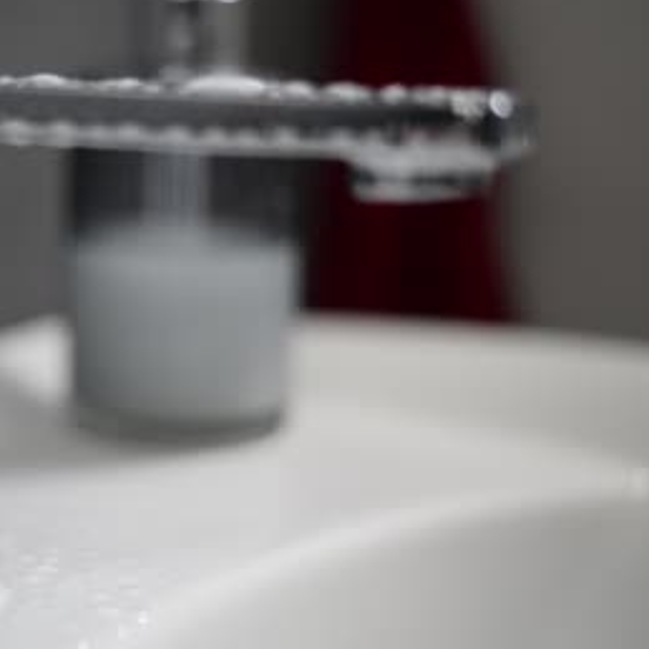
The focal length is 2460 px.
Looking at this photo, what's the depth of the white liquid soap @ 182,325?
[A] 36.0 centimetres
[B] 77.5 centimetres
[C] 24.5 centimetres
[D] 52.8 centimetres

[B] 77.5 centimetres

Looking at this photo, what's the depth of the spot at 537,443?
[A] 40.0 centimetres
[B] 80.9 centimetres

[B] 80.9 centimetres

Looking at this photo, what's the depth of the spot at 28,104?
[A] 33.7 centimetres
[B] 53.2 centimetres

[B] 53.2 centimetres

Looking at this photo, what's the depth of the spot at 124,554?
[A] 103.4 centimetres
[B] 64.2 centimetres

[B] 64.2 centimetres

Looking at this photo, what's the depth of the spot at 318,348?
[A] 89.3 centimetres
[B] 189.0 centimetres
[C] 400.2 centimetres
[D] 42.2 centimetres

[A] 89.3 centimetres

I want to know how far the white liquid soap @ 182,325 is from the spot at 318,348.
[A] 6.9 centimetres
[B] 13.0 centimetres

[B] 13.0 centimetres

